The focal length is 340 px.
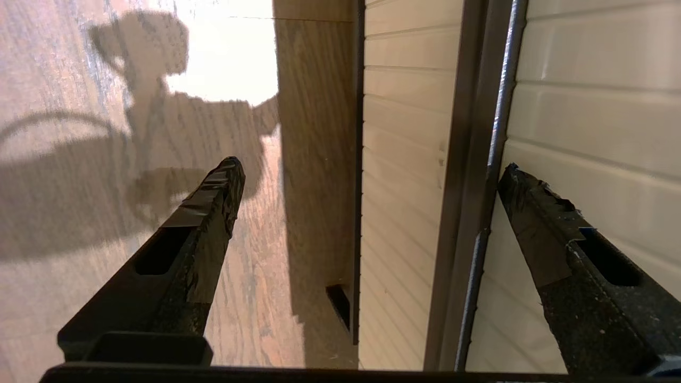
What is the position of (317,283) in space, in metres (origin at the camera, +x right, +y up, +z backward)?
(-0.033, -0.124, -0.455)

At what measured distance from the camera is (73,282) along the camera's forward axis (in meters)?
0.35

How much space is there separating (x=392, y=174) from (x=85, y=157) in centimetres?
29.2

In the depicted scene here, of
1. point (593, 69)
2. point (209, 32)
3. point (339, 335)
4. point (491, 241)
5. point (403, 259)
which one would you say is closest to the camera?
point (593, 69)

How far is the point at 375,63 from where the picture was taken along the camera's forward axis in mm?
244

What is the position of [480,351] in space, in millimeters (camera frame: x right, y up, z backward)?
(65, -76, -159)

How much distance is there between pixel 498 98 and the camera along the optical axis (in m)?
0.12

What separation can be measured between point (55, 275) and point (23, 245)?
0.135ft

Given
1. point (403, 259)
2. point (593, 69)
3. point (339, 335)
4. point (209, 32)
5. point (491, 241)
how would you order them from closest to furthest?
point (593, 69) → point (491, 241) → point (403, 259) → point (209, 32) → point (339, 335)

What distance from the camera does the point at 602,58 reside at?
9.8cm

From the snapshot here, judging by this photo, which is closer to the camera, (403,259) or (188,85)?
(403,259)

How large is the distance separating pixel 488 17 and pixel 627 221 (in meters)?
0.08

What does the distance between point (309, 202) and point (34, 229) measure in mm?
273

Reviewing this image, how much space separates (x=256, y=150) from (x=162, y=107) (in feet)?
0.32

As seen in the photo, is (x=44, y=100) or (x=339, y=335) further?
(x=339, y=335)

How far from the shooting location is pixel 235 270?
41.0 cm

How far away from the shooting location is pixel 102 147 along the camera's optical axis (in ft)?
1.06

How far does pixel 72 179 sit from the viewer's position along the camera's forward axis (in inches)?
12.66

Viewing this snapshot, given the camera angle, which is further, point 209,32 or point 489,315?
point 209,32

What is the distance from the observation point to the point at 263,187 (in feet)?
1.27

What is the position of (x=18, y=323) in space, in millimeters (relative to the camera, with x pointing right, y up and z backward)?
(-332, -136, -343)

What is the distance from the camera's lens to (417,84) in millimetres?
194

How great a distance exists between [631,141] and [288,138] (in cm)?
32.0
